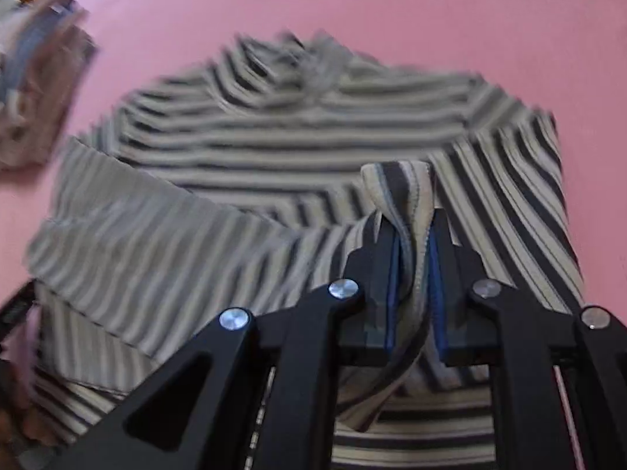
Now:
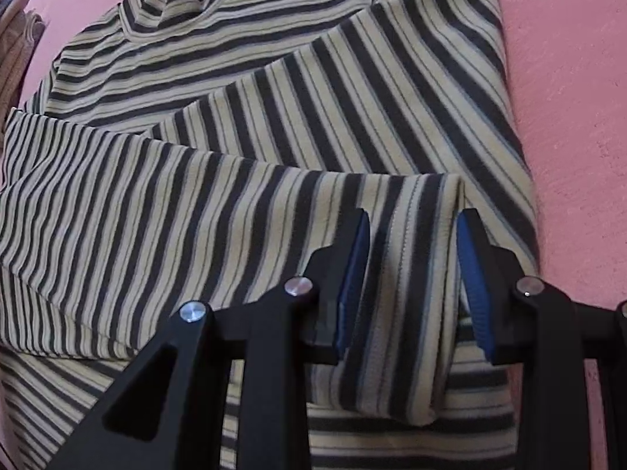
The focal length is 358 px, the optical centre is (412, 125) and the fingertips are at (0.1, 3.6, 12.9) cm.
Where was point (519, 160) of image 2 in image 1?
[577, 269]
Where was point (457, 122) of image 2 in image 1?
[534, 237]
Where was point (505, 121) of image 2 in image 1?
[566, 240]
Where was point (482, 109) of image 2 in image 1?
[551, 229]
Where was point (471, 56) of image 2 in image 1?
[541, 187]
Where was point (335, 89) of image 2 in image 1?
[443, 202]
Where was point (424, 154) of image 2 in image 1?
[510, 257]
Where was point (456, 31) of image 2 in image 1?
[529, 166]
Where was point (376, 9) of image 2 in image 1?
[472, 139]
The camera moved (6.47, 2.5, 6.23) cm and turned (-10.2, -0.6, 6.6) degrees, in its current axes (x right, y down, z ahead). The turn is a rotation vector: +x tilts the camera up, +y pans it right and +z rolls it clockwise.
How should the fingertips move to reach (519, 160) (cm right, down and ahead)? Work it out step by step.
In image 1: (577, 269)
Lens distortion: too large to triangulate
Depth ≈ 13.6 cm
Right of the camera ≈ 4.2 cm
Down from the camera ≈ 1.4 cm
From the fingertips = (right, down, depth) − fingertips = (4.2, 1.4, 13.6) − (0.1, 3.6, 12.9) = (4.1, -2.2, 0.7) cm
Between the fingers? no
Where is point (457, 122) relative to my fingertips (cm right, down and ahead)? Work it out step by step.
In image 1: (534, 237)
Lens distortion: too large to triangulate
Depth ≈ 15.4 cm
Right of the camera = (x − centre x) × depth / focal length = (457 − 412) × 15.4 / 358 = 1.9 cm
Down from the camera = (y − centre y) × depth / focal length = (122 − 125) × 15.4 / 358 = -0.1 cm
From the fingertips = (right, down, depth) − fingertips = (1.9, -0.1, 15.4) − (0.1, 3.6, 12.9) = (1.8, -3.7, 2.5) cm
Between the fingers? no
